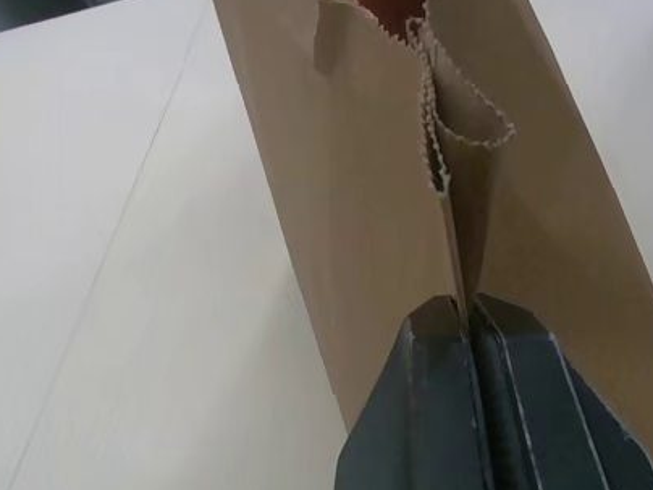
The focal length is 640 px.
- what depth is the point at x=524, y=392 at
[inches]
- About 2.5 inches
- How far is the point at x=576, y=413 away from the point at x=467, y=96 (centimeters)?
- About 4.0 centimeters
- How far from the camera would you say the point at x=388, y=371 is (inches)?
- About 2.9 inches
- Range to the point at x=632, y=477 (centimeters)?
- About 5.7 centimeters
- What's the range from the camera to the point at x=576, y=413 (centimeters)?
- About 6.3 centimeters
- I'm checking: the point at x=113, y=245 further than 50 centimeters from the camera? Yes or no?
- No
